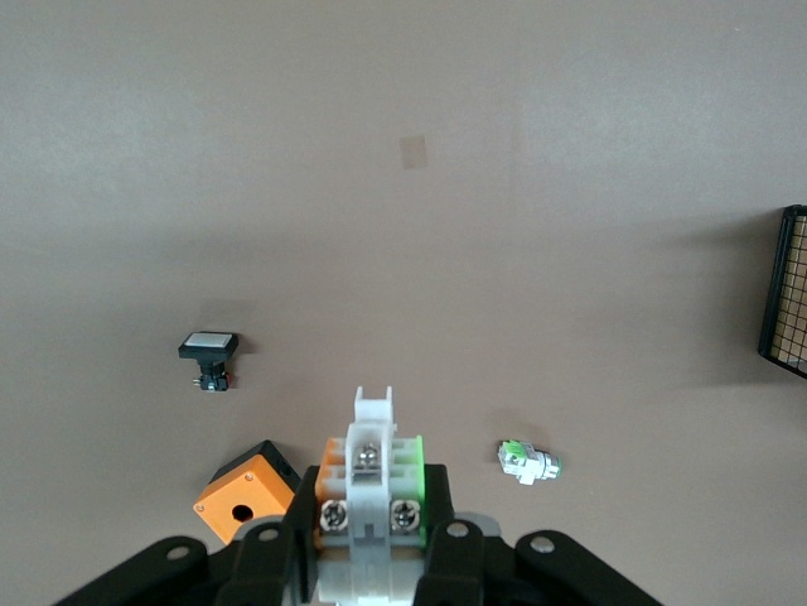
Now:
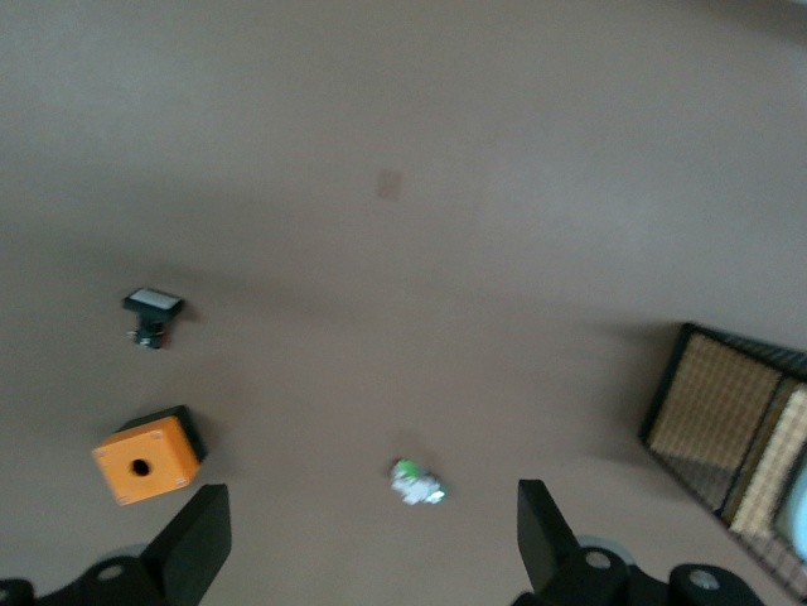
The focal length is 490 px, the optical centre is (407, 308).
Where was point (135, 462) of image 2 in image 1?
[236, 509]
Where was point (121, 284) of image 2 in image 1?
[172, 335]
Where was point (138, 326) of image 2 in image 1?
[200, 372]
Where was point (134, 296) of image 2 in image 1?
[187, 342]
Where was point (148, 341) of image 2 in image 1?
[214, 385]
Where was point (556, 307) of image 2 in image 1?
[632, 232]
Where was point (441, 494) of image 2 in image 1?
[558, 466]
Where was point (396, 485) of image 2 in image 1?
[508, 468]
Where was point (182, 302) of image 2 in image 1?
[235, 336]
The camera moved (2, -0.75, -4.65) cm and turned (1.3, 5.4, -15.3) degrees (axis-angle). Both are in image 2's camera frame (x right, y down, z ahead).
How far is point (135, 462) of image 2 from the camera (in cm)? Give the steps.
Same point in image 1: (236, 509)
Lens distortion: small
Without the rotation = (236, 509) rotated by (-1.3, -5.4, 15.3) degrees = (129, 470)
Parallax in y = 470 − 462 = 8 px, too small to triangulate
Estimated depth ≈ 52.4 cm
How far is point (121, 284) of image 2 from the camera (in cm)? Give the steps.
Same point in image 1: (172, 335)
Lens distortion: small
Without the rotation = (172, 335) rotated by (-1.3, -5.4, 15.3) degrees = (113, 275)
Parallax in y = 275 − 284 = -9 px, too small to triangulate
Estimated depth ≈ 53.5 cm
